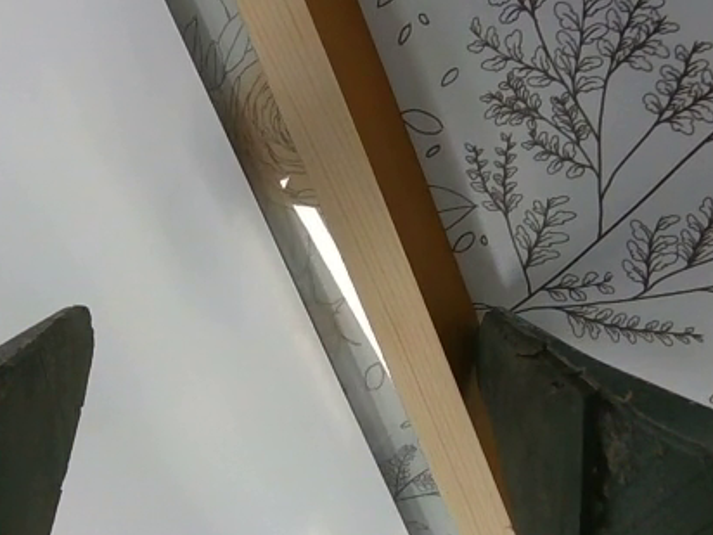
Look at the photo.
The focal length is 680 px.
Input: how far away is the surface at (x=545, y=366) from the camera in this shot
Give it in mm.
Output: Approx. 114 mm
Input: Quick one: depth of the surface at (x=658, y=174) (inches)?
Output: Approx. 5.1 in
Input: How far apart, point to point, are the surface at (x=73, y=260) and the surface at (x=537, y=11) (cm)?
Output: Approx. 16.3 cm
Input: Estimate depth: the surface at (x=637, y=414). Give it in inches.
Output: Approx. 3.6 in
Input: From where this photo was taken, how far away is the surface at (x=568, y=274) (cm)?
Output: Approx. 14.7 cm
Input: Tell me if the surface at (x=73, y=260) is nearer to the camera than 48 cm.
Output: Yes
